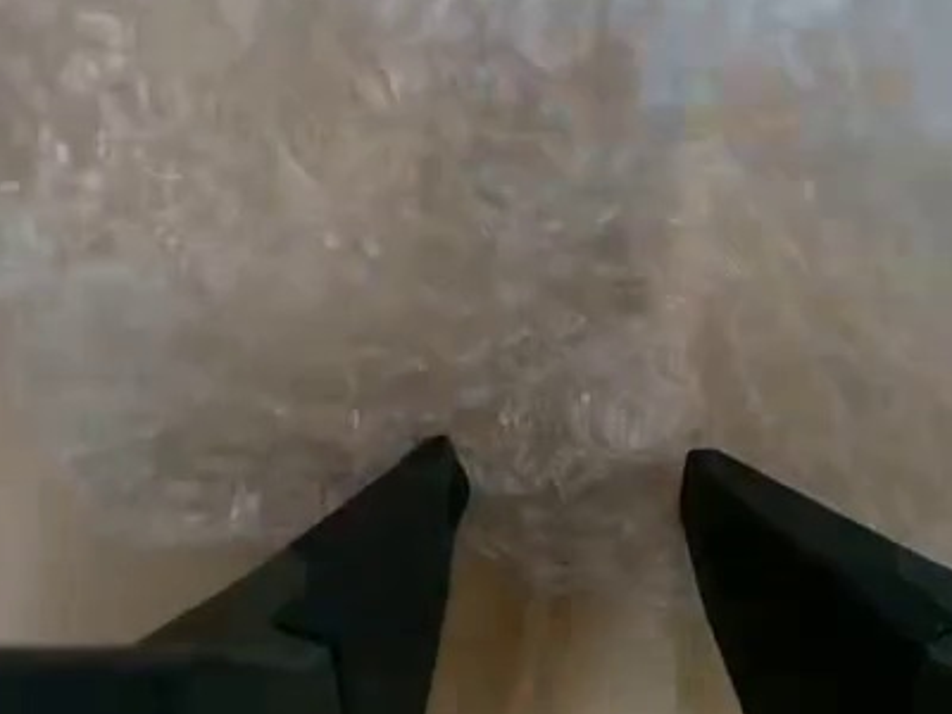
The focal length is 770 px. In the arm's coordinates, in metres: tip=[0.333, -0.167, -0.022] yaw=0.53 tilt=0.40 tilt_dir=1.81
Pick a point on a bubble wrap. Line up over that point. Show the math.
Bubble wrap: at (598, 191)
Spot straight below the gripper: (573, 485)
Gap right in the image ≈ -0.002 m
Gap up in the image ≈ 0.036 m
Image right, in the arm's axes = (cos(yaw), sin(yaw)) = (cos(0.53), sin(0.53)) = (0.863, 0.506)
Image up, in the arm's axes = (-sin(yaw), cos(yaw)) = (-0.506, 0.863)
Move = gap right × image right + gap up × image up = -0.002 × (0.863, 0.506) + 0.036 × (-0.506, 0.863) = (-0.020, 0.030) m
New position = tip + move = (0.333, -0.167) + (-0.020, 0.030) = (0.313, -0.137) m
Length of the move = √((-0.020)² + 0.030²) = 0.036 m
Already lined up (within 0.02 m)? 0.036 ≥ 0.02, so no
